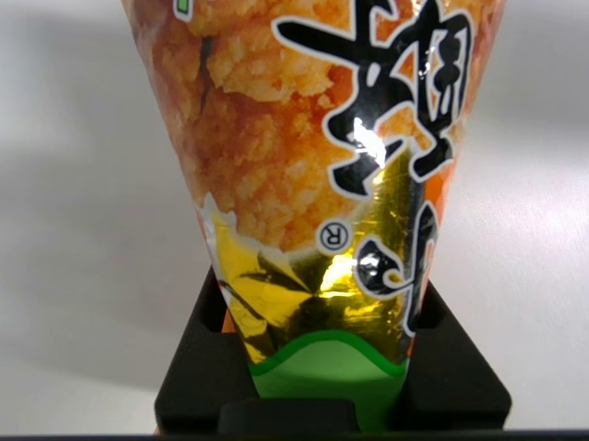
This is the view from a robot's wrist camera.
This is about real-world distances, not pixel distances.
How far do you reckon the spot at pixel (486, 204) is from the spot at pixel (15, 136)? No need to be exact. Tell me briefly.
About 25 centimetres apart.
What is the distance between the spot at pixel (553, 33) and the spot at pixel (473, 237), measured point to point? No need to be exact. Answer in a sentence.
The distance is about 11 centimetres.
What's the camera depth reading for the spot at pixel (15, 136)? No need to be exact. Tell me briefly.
About 20 centimetres from the camera.
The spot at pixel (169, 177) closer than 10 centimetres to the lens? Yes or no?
no
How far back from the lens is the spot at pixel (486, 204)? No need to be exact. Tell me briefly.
Somewhere near 20 centimetres.
